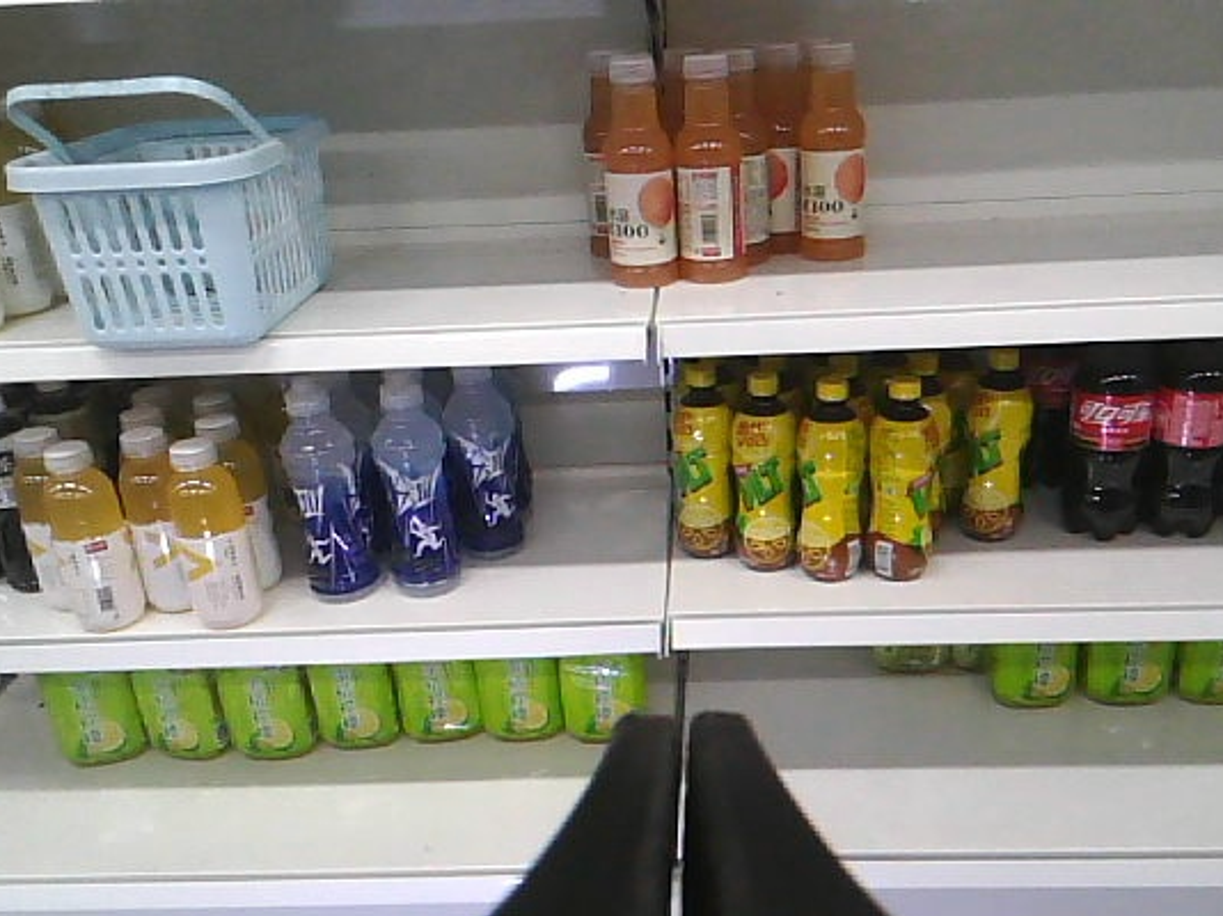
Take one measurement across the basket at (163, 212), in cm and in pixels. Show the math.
Real span ≈ 25.7 cm
Endpoints: (39, 217), (325, 206)
Span in pixels = √((325 - 39)² + (217 - 206)²) = 286 px
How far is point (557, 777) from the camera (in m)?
1.278
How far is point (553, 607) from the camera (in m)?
1.125
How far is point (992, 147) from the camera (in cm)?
122.4
